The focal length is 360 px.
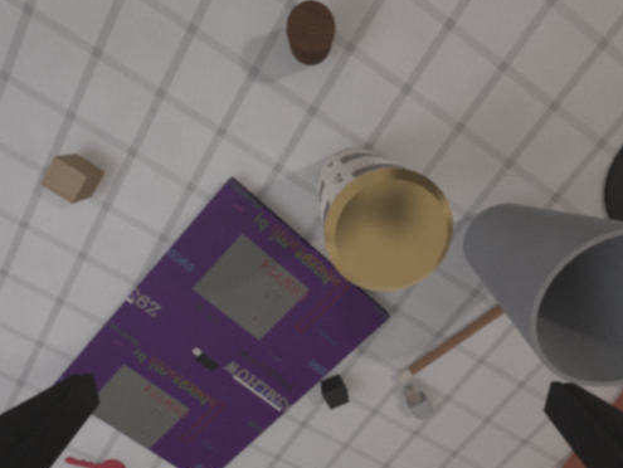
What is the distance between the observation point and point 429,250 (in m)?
0.146

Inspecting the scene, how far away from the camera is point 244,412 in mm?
320

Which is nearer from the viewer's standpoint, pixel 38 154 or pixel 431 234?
pixel 431 234

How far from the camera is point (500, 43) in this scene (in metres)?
0.245

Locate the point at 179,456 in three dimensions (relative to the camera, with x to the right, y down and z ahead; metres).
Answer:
(-0.123, 0.207, 0.334)

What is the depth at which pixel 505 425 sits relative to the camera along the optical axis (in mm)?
339

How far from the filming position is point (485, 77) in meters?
0.251

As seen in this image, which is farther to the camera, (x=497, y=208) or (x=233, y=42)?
(x=497, y=208)

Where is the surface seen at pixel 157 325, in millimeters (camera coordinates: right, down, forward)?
(-126, 75, 294)

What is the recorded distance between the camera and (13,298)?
0.298 meters

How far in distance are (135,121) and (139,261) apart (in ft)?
0.354

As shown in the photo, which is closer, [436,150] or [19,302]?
[436,150]

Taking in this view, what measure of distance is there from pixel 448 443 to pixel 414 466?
41 millimetres

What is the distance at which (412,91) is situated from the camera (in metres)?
0.253

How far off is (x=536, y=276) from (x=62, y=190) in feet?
0.976

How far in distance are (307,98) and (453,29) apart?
108 millimetres

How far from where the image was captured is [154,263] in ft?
0.951
